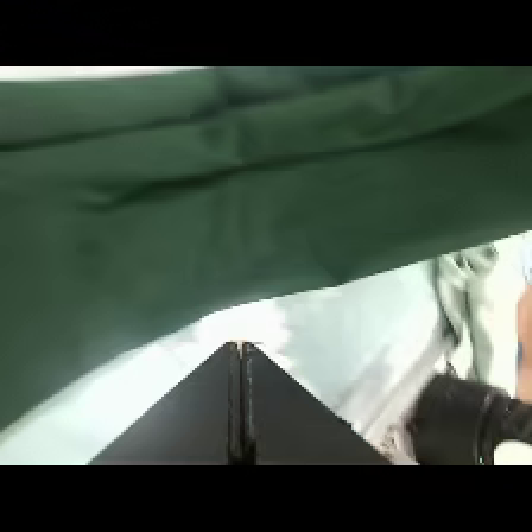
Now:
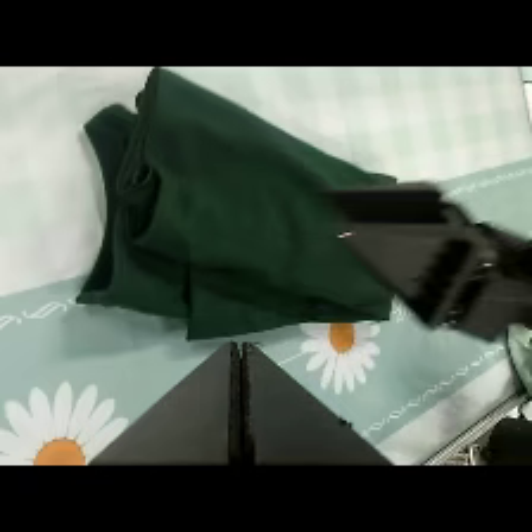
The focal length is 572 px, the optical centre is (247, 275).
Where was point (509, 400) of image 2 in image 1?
[435, 347]
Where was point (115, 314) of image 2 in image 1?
out of view
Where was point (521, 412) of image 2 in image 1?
[448, 361]
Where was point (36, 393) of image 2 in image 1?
out of view
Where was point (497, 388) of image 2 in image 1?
[423, 338]
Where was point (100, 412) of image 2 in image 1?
out of view
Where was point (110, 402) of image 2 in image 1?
out of view
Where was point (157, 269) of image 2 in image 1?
out of view
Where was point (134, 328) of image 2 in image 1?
out of view
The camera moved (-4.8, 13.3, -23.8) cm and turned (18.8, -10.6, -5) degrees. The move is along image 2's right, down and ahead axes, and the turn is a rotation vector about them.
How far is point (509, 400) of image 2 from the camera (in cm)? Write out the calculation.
In image 1: (435, 347)
Lens distortion: small
Without the rotation = (435, 347) rotated by (-18.8, 10.6, 5) degrees = (575, 597)
Parallax in y = 597 - 400 = 197 px
Pixels from centre = 597 - 275 = 322 px
Depth = (focal length * move down - pixels from centre * move ahead) / parallax = (572 * 13.3 - 322 * (-23.8)) / 197 = (7607.6 - (-7663.6)) / 197 = 15271.2 / 197 = 77.5 cm
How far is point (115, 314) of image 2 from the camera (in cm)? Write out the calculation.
In image 1: out of view, so can't triangulate
Depth: about 45.6 cm
